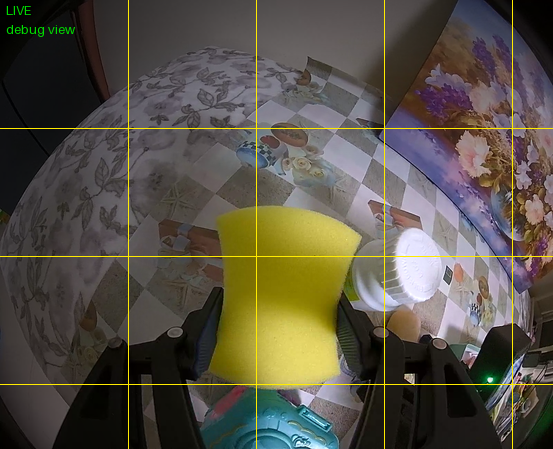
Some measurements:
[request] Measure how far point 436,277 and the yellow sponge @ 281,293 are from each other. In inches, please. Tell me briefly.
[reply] Straight line: 4 inches.
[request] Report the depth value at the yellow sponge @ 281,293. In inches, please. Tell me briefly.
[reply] Maybe 4 inches.
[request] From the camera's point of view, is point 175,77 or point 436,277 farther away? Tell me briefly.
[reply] It would be point 175,77.
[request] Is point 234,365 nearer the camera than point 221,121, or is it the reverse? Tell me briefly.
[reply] It looks like point 234,365 is nearer.
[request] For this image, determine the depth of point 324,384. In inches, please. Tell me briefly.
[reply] Around 7 inches.
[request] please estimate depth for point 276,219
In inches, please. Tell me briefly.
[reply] About 4 inches from the camera.
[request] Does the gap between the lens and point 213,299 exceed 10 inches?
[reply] nope
